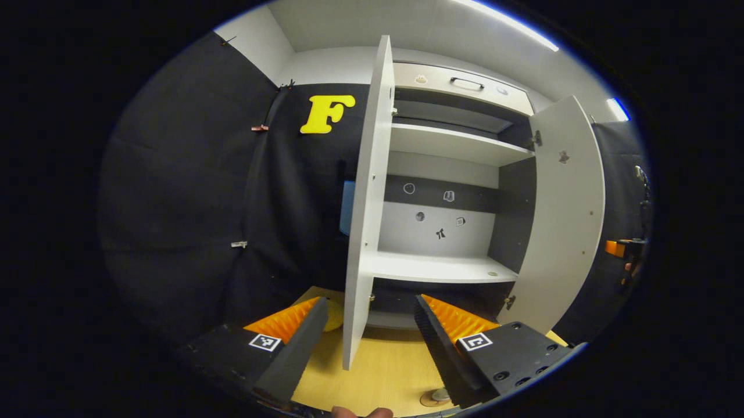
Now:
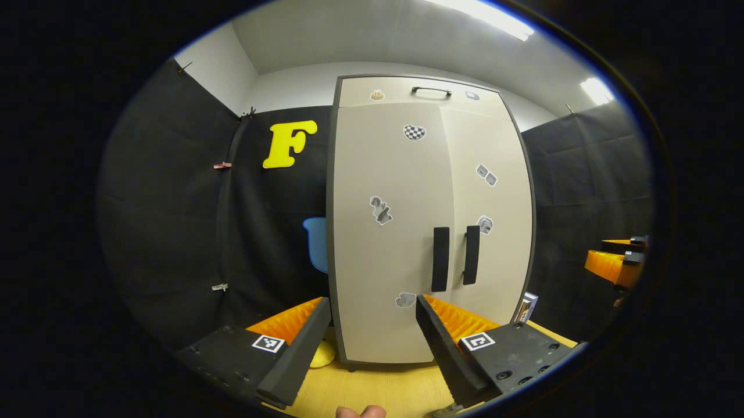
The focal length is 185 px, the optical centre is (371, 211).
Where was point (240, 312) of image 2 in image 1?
[254, 272]
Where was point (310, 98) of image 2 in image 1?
[348, 76]
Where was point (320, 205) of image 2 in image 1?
[352, 170]
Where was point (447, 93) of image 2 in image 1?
[481, 86]
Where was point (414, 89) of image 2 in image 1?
[452, 79]
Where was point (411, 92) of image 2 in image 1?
[449, 81]
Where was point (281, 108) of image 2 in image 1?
[320, 83]
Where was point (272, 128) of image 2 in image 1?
[311, 98]
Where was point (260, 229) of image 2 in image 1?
[290, 189]
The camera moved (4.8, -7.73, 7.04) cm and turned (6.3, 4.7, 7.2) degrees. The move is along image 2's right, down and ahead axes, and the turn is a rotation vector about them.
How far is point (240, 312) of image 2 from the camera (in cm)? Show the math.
Same point in image 1: (254, 272)
Lens distortion: too large to triangulate
Depth ≈ 73.1 cm
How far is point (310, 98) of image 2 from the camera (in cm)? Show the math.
Same point in image 1: (348, 76)
Lens distortion: too large to triangulate
Depth ≈ 94.0 cm
